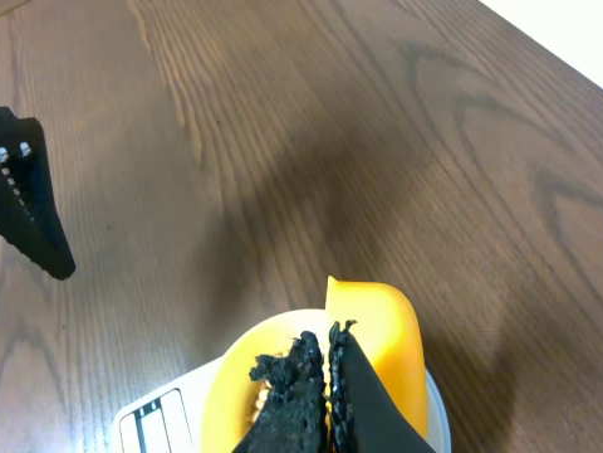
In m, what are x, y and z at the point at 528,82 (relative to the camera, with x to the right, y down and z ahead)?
(0.214, -0.136, 0.376)

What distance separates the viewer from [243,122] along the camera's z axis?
43.6 centimetres

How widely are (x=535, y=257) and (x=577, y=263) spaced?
28 millimetres

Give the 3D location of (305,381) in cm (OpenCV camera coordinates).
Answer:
(0.1, 2.9, 7.6)

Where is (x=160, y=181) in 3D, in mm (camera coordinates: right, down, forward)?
(-146, -46, 425)

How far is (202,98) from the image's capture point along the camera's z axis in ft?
1.541

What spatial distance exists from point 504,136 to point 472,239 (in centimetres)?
10.7

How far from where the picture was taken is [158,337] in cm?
34.4

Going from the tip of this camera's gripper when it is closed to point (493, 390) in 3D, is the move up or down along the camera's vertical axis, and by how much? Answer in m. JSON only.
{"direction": "down", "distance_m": 0.075}

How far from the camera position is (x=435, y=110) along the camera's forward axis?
1.265 ft

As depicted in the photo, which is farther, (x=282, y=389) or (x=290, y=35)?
(x=290, y=35)

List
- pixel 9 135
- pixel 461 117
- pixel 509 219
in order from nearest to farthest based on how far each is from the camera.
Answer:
pixel 9 135
pixel 509 219
pixel 461 117

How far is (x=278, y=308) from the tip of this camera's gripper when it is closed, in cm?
23.9

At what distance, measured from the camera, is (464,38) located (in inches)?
16.53

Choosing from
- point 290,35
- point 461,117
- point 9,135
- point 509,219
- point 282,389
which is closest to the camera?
point 282,389

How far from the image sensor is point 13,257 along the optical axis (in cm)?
42.4

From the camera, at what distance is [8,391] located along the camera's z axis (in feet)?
1.159

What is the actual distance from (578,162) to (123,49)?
55.2cm

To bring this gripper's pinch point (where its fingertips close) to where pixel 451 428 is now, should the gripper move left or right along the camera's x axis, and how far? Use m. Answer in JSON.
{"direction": "right", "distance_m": 0.097}

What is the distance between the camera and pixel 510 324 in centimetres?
28.4

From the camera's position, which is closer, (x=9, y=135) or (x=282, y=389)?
(x=282, y=389)

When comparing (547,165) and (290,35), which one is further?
(290,35)

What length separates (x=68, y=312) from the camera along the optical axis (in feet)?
1.236

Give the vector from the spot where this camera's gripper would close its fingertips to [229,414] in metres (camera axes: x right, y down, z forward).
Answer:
(-0.044, 0.074, 0.141)

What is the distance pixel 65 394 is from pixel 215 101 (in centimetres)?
32.1

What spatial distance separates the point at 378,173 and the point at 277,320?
186 millimetres

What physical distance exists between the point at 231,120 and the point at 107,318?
0.764 ft
